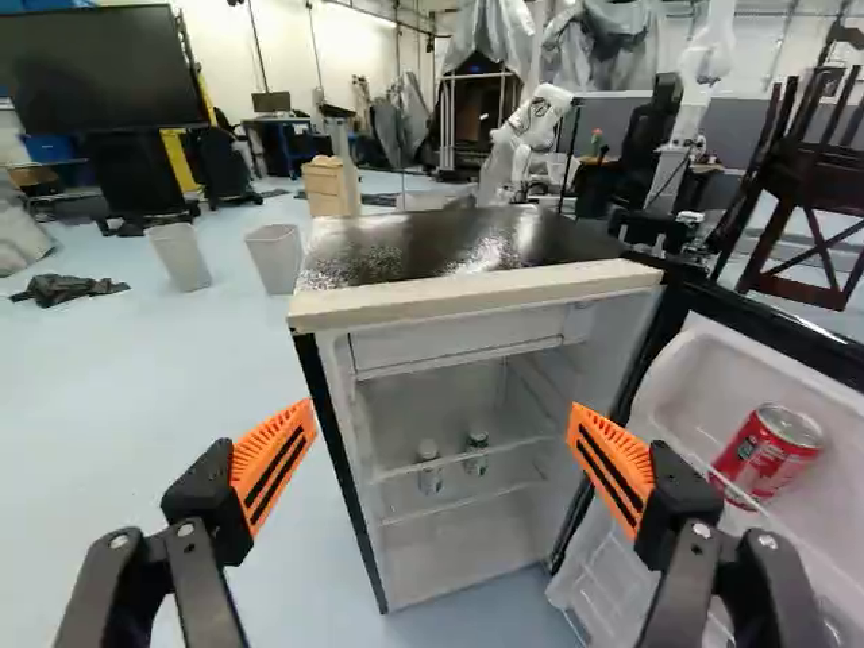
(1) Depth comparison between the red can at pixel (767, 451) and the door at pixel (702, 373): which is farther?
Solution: door
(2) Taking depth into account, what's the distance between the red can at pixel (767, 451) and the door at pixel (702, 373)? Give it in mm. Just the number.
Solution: 111
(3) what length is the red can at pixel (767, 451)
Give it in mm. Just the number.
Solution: 90
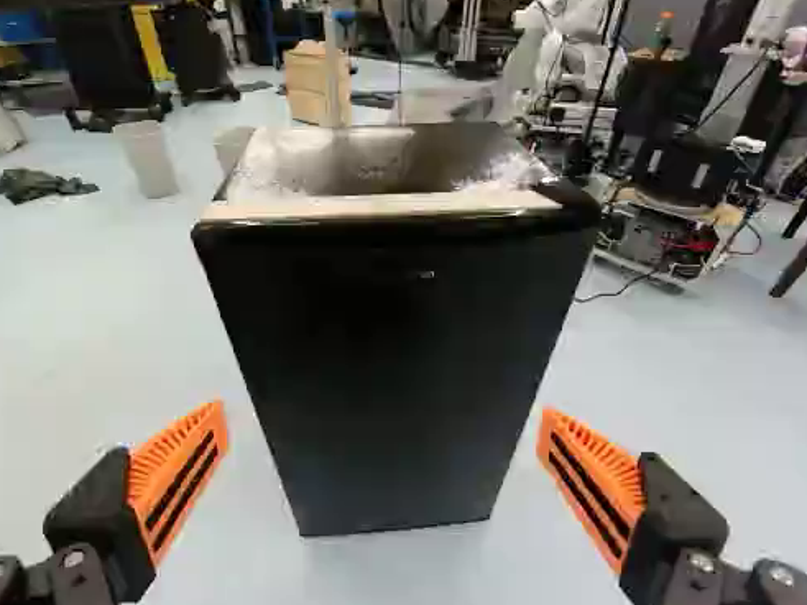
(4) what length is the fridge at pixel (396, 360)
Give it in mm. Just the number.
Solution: 862
